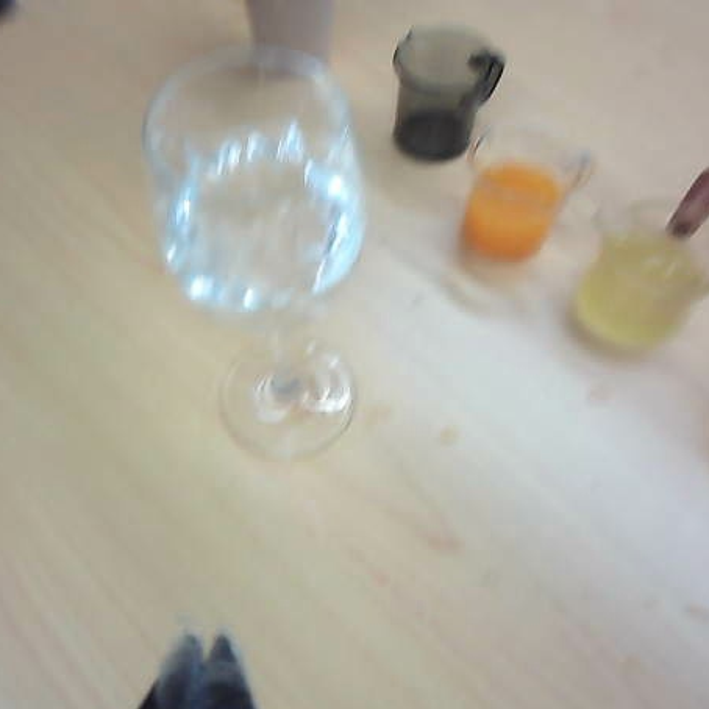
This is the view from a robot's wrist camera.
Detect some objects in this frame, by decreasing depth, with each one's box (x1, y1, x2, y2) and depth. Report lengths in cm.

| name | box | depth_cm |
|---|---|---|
| dark glass mug | [394, 27, 504, 161] | 44.8 |
| glass cup with orange liquid | [462, 125, 592, 261] | 40.6 |
| clear wine glass | [144, 47, 365, 458] | 25.6 |

